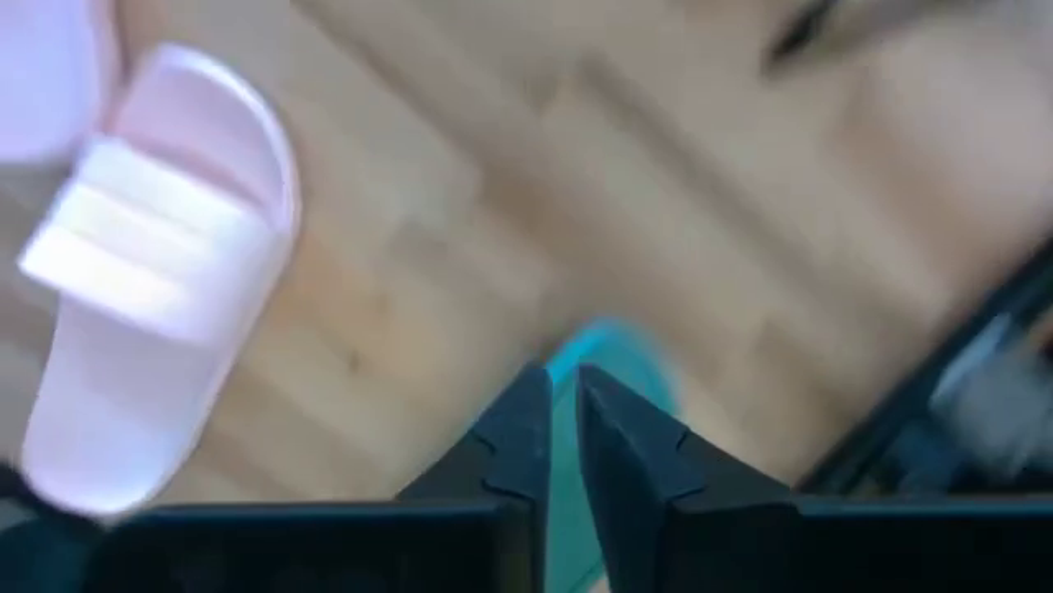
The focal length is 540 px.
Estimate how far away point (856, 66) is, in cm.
29.2
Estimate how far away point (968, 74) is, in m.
0.296
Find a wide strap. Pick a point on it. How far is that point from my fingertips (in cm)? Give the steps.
Where the fingertips would meet: at (577, 389), depth ≈ 10.9 cm
Wide strap: at (152, 244), depth ≈ 24.3 cm
Ahead = object depth - fingertip depth = 24.3 - 10.9 = 13.4 cm
Right of the fingertips ≈ -18.1 cm
Down from the fingertips ≈ -4.3 cm
Total distance = √(ahead² + right² + down²) = √(13.4² + (-18.1)² + (-4.3)²) = 22.9 cm
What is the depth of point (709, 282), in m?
0.316
